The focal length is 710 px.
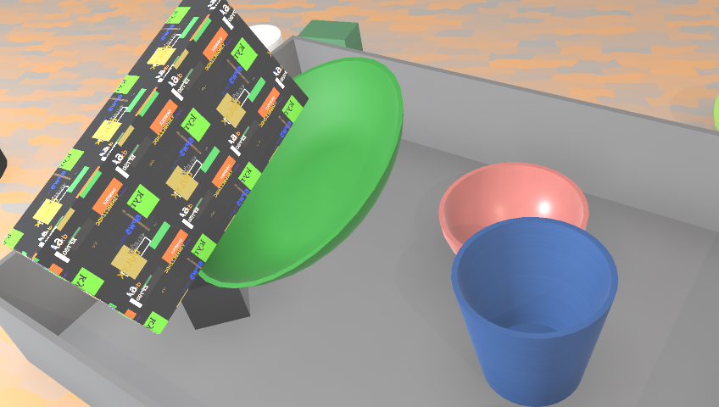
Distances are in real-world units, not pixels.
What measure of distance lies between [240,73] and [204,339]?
0.547 feet

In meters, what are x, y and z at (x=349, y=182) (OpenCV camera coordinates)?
(-0.006, -0.013, 0.428)

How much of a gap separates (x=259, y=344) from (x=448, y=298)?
0.395 feet

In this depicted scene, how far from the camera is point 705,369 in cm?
37.5

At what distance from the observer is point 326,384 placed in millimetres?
405

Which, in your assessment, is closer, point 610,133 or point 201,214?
point 201,214

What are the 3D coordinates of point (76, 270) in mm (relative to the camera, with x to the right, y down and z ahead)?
(-144, 34, 359)

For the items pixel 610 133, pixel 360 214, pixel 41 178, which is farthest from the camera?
pixel 41 178

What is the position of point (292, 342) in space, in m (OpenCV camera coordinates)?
(-0.041, 0.085, 0.431)

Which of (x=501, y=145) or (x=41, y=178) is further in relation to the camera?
(x=41, y=178)

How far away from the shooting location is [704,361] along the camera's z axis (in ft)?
1.241

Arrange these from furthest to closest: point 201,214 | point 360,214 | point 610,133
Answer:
point 610,133
point 201,214
point 360,214

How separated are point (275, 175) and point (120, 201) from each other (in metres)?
0.130

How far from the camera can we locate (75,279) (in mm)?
360

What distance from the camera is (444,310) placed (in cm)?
43.1

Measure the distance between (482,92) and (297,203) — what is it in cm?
15.0

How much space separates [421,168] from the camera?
535 millimetres

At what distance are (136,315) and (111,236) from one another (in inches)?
1.96

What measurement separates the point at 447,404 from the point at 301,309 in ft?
0.377

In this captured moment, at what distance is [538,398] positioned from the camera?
1.200ft

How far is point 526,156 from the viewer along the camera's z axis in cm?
49.9

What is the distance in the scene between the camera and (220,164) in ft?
1.358
